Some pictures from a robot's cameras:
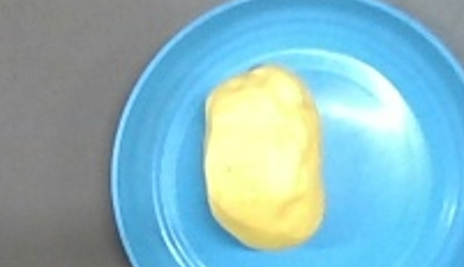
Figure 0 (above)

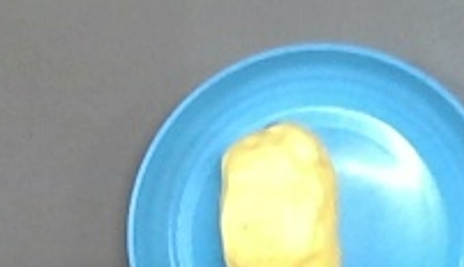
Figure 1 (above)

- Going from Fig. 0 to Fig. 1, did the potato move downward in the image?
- Yes.
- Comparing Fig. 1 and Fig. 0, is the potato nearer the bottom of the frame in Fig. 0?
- No.
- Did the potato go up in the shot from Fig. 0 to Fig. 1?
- No.
